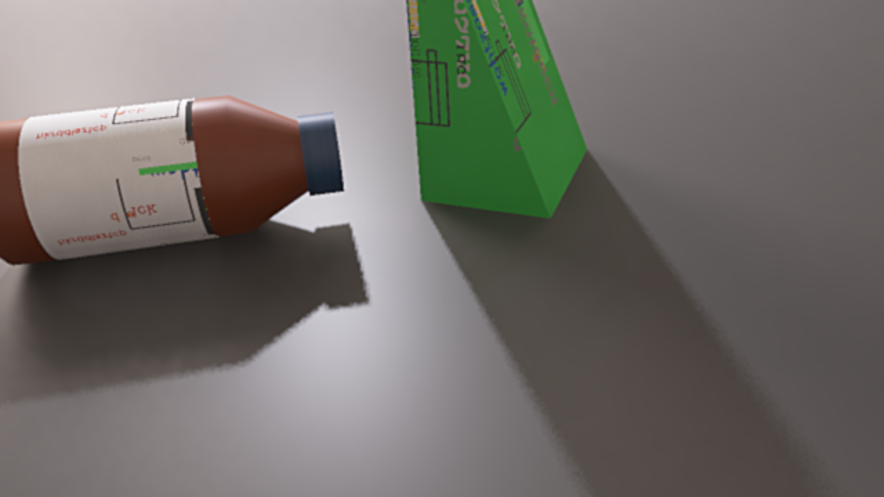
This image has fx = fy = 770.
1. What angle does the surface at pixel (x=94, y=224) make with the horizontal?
81°
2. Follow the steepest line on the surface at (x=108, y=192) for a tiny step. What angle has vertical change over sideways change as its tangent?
75°
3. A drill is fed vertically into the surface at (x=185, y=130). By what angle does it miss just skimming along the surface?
56°
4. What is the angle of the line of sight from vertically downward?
59°
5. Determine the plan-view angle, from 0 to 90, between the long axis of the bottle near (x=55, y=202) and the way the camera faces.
80°
